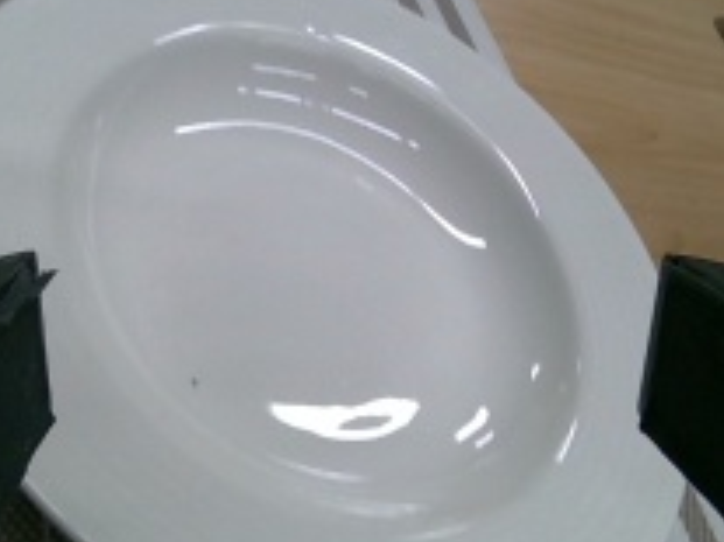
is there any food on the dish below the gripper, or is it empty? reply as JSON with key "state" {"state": "empty"}
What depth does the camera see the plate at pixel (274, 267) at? 22.2 cm
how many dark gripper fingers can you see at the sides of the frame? There are two dark gripper fingers, one on each side.
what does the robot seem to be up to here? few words probably reaching for a plate
